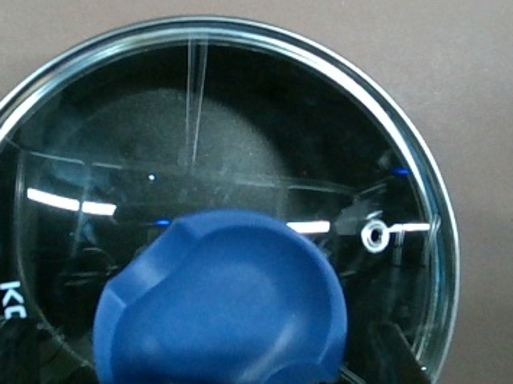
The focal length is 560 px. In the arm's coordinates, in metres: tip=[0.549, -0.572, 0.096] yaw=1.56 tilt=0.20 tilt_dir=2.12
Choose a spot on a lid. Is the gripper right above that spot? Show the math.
Lid: pixel (162, 121)
Spot straight below the gripper: (203, 354)
Error right in the image: about -0.008 m
Error up in the image: about 0.073 m
Image right, in the arm's axes = (cos(yaw), sin(yaw)) = (cos(1.56), sin(1.56)) = (0.011, 1.000)
Image up, in the arm's axes = (-sin(yaw), cos(yaw)) = (-1.000, 0.011)
Move = error right * image right + error up * image up = -0.008 * (0.011, 1.000) + 0.073 * (-1.000, 0.011) = (-0.073, -0.007) m
New position = tip + move = (0.549, -0.572) + (-0.073, -0.007) = (0.476, -0.579) m
Length of the move = sqrt((-0.073)^2 + (-0.007)^2) = 0.073 m
Lined up (within 0.02 m)? 0.073 >= 0.02, so no
